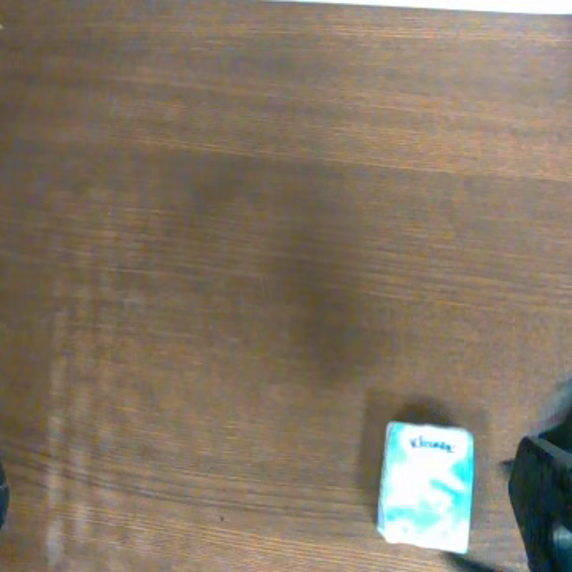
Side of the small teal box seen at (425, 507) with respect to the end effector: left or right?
Right
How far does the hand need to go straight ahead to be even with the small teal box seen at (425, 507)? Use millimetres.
165 mm
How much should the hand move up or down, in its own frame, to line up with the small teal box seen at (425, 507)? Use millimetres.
Down: 201 mm
